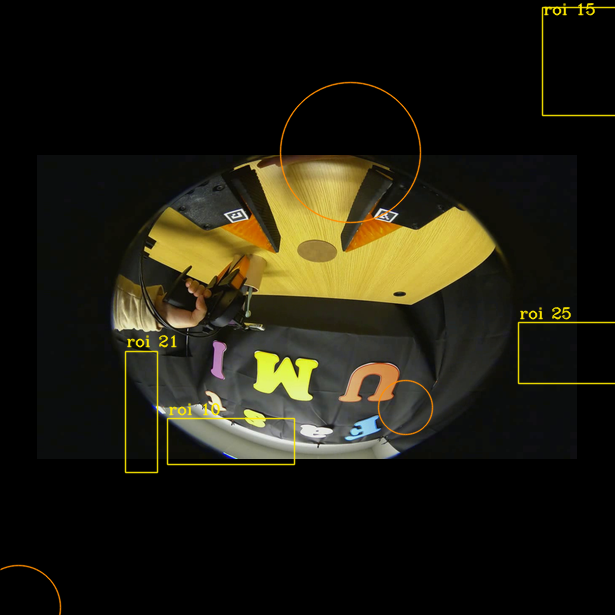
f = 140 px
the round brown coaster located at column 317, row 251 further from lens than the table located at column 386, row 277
no
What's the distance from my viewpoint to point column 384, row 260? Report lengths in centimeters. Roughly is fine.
Roughly 26 centimetres from the viewpoint.
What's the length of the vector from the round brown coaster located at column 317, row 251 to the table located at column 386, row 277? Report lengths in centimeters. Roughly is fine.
Approximately 22 centimetres.
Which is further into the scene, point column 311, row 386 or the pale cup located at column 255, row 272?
Point column 311, row 386.
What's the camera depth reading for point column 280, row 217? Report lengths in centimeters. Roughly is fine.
I'd estimate 18 centimetres.
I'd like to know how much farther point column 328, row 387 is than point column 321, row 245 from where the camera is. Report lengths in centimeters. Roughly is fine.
Depth difference is 29 centimetres.
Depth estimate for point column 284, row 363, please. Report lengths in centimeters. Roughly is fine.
The camera is 61 centimetres from point column 284, row 363.
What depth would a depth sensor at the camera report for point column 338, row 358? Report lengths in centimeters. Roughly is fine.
Around 56 centimetres.
